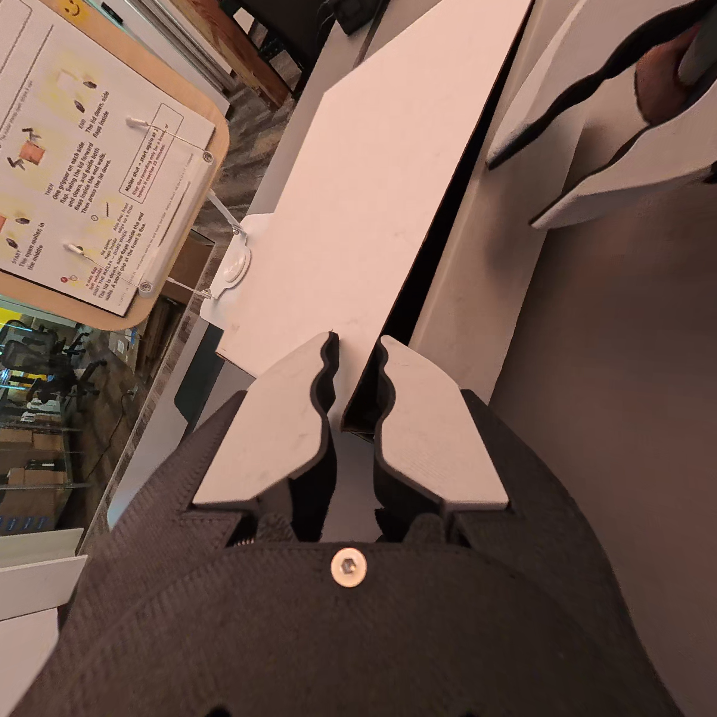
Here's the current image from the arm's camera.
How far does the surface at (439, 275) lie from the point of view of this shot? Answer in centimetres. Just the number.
14.3
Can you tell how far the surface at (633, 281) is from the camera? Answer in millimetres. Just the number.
199
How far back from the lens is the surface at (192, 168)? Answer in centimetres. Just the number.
39.9
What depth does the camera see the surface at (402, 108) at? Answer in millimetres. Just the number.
185
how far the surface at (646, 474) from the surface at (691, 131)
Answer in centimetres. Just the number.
16.5
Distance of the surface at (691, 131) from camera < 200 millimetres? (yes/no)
Yes.
